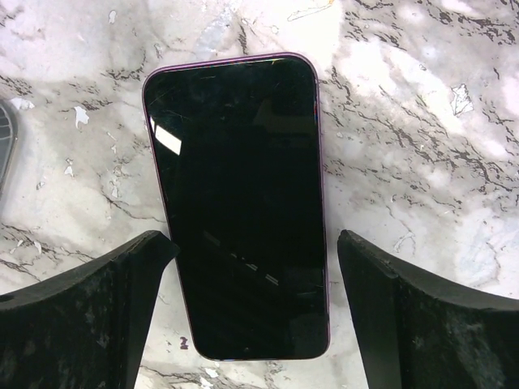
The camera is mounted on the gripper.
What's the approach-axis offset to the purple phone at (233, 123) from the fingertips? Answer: 2.3 centimeters
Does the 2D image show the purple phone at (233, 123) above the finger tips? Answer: yes
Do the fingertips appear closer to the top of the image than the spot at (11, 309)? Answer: yes
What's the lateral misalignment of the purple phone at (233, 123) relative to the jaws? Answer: left by 0.6 centimeters
